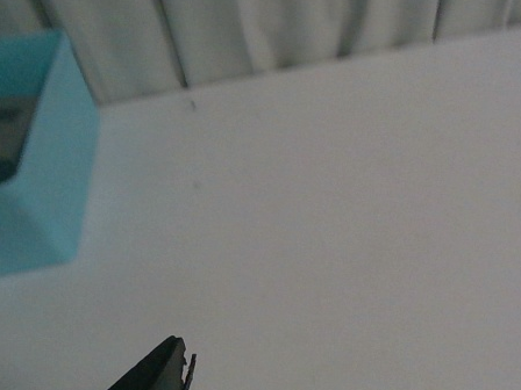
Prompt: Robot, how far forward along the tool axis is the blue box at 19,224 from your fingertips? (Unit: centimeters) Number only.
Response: 23.5

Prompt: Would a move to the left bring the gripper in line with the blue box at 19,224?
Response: yes

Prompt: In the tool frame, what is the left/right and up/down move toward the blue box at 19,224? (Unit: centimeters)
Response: left: 23.8, down: 10.0

